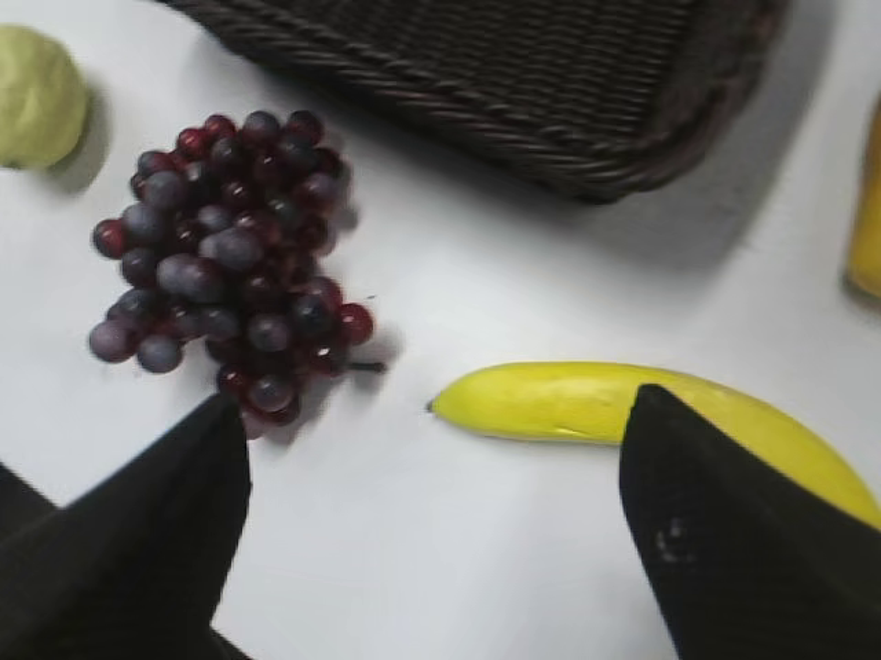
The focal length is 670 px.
Along the tool axis, the grape at pixel (x=227, y=261) sits beyond the tool tip by 15.0 cm.
The horizontal offset in the image from the tool tip to the basket at pixel (x=551, y=84) is 5.7 cm right.
The horizontal offset in the image from the tool tip to the grape at pixel (x=227, y=261) is 7.9 cm left.
